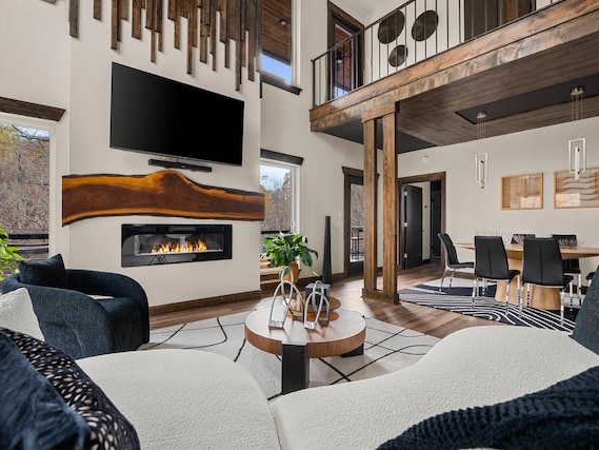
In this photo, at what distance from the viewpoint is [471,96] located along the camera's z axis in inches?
154

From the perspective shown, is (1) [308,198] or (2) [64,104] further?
(1) [308,198]

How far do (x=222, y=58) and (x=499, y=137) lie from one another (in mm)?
4954

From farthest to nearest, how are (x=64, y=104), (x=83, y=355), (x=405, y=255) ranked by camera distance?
(x=405, y=255) → (x=64, y=104) → (x=83, y=355)

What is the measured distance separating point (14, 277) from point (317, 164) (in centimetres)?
440

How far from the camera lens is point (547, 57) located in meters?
2.95

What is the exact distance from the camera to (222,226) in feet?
13.3

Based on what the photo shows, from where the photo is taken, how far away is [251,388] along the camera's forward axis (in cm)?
114

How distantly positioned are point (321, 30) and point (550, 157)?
175 inches

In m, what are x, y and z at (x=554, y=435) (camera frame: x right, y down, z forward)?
(0.29, 0.24, 0.36)

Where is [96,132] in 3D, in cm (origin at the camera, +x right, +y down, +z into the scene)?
(-204, -93, 315)

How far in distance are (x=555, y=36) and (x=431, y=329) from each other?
2.85m

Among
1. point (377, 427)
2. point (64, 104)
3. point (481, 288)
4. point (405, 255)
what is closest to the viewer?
point (377, 427)

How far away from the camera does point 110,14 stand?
3.23m

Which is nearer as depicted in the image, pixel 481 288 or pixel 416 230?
pixel 481 288

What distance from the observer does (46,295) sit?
1.85 metres

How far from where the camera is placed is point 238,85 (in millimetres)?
4166

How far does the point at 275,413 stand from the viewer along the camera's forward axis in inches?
40.9

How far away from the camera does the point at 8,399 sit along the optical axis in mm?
488

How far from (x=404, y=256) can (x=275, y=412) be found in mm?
6562

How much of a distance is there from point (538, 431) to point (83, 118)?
385cm

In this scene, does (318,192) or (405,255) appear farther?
(405,255)

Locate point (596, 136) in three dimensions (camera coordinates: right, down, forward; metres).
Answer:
(4.50, -1.34, 4.73)
